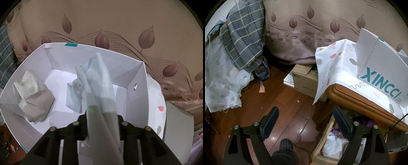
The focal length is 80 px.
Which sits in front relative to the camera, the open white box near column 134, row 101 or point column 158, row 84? The open white box near column 134, row 101.
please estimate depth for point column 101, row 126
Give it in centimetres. 7.3 cm.
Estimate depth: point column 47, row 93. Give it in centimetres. 17.6 cm.
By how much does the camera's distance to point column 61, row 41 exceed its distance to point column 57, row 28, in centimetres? 6.4 cm.
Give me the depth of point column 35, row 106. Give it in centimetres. 14.1 cm.
